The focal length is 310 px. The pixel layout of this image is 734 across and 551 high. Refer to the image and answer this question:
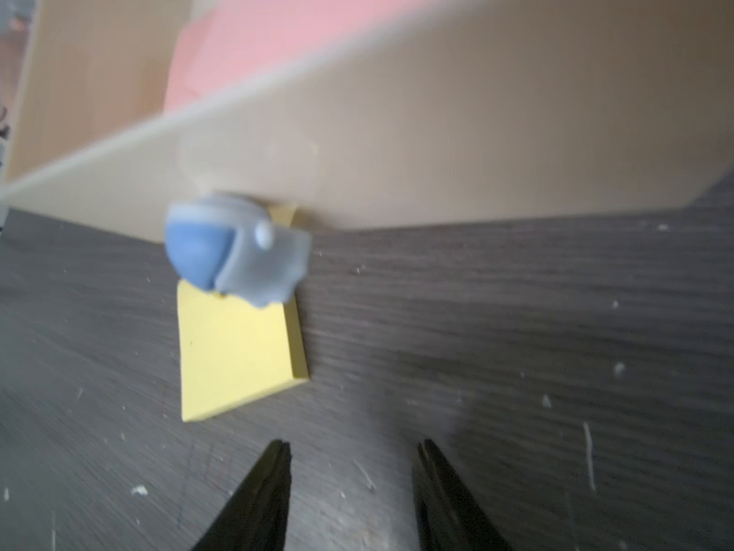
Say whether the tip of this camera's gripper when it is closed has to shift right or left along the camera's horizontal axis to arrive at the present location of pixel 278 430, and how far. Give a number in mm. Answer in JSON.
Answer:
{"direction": "left", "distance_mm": 39}

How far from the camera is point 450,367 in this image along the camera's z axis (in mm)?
113

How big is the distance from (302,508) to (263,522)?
66 millimetres

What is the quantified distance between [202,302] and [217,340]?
26 millimetres

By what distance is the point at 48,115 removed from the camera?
0.305 ft

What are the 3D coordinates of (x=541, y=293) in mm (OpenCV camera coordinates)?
(58, 6, 105)

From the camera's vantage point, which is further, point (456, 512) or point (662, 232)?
point (662, 232)

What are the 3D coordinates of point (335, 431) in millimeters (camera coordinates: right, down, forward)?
(-14, 61, 128)

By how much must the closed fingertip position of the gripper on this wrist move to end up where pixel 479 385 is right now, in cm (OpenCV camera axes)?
(4.1, -1.6, 1.2)

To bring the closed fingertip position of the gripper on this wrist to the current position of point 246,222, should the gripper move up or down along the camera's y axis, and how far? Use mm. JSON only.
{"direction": "up", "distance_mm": 62}

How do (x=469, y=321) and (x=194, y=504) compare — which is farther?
(x=194, y=504)

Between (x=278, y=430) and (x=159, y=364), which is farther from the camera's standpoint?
(x=159, y=364)

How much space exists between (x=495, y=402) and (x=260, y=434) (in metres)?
0.108

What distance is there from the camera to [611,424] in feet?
0.293

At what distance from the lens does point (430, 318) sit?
120 millimetres

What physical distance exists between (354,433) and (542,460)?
0.066 m

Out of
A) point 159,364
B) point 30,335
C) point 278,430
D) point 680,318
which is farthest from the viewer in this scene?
point 30,335

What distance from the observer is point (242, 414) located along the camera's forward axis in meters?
0.154

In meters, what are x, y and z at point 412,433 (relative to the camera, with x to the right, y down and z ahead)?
(0.016, 0.054, 0.114)

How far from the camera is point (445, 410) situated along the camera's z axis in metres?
0.110

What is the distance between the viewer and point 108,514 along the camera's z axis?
18.7 cm

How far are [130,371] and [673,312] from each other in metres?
0.285

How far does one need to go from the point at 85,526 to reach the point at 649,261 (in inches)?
12.93

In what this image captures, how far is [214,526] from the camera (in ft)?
0.210

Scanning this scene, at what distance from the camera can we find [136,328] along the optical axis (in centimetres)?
21.8

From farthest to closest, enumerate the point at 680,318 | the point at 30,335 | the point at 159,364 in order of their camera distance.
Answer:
the point at 30,335
the point at 159,364
the point at 680,318

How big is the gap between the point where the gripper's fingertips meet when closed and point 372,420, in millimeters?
27
